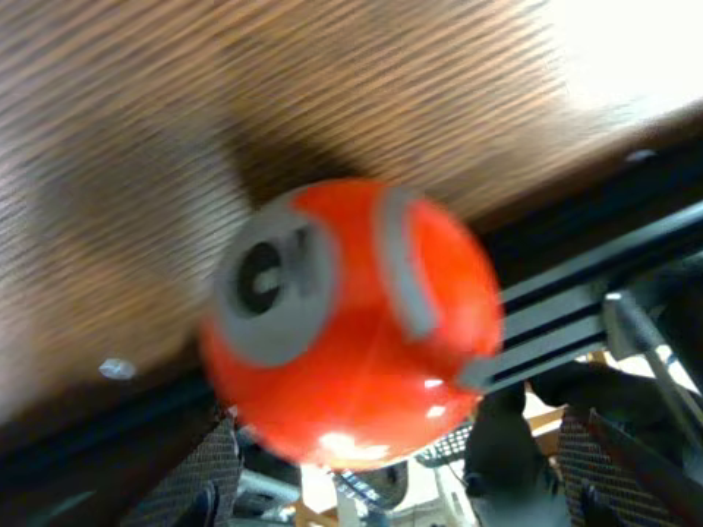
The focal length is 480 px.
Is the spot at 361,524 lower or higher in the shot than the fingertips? lower
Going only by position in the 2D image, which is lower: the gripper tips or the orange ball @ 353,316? the gripper tips
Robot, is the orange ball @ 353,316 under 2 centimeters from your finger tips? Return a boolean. false
